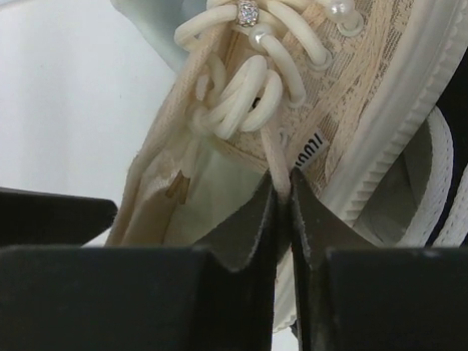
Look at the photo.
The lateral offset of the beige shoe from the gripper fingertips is 1.6 cm to the right.
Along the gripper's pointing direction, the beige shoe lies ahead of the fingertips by 2.9 cm.
